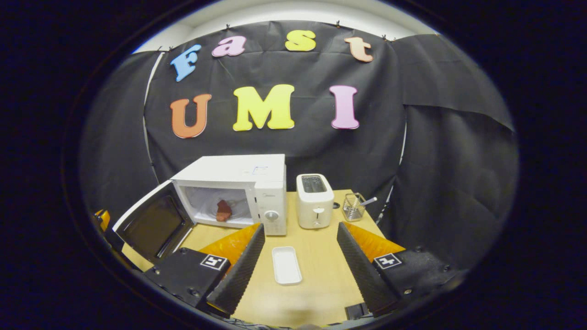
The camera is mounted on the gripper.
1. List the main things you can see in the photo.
There is an open microwave with something brown inside, a toaster, a small tray, a wire holder, a table, gripper fingers, and colourful letters on a black curtain.
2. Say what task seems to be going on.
Moving food into or out of a microwave.
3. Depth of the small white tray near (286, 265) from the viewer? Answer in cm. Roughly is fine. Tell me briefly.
The distance from the camera to the small white tray near (286, 265) is 35 cm.
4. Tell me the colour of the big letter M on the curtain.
The letter M is yellow.
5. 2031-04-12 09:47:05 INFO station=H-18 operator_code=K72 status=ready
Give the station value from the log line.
H-18
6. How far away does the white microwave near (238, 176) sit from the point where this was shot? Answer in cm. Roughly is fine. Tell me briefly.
The white microwave near (238, 176) sits 43 cm from the camera.
